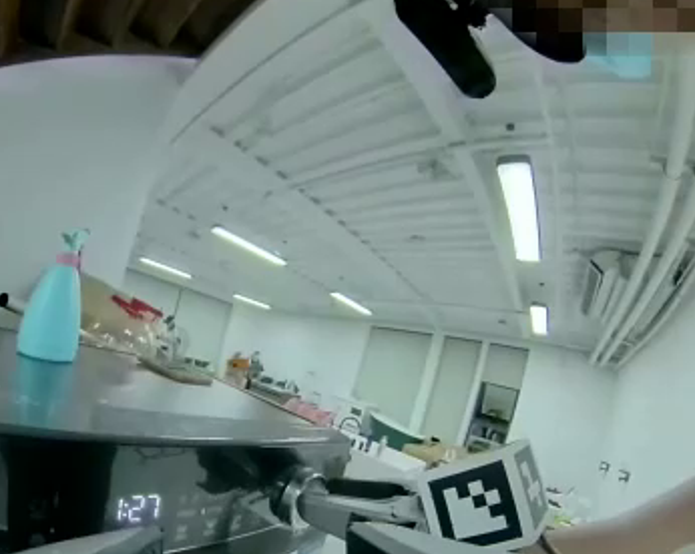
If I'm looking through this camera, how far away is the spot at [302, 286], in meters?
About 5.55 m from the camera.
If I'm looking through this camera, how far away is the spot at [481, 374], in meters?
About 5.11 m from the camera.
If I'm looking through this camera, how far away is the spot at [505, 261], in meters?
About 3.14 m from the camera.
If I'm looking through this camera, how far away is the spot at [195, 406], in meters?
About 0.28 m from the camera.
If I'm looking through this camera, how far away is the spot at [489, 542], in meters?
About 0.14 m from the camera.
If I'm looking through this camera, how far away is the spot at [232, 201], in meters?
About 3.60 m from the camera.
